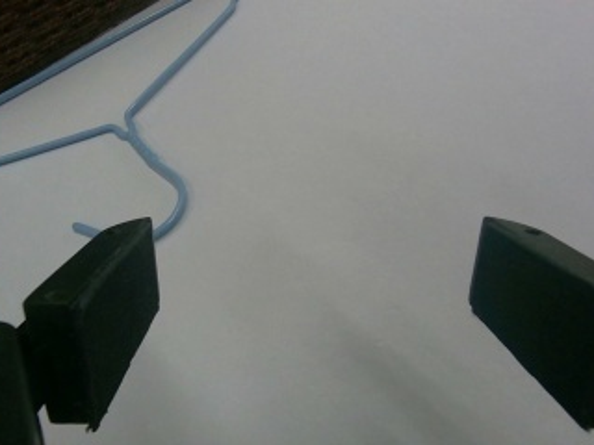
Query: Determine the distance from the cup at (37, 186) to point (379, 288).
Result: Not found
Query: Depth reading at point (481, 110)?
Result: 21.3cm
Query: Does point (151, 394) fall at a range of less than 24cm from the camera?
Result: Yes
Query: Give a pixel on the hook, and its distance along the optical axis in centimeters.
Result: (182, 197), 20.6cm
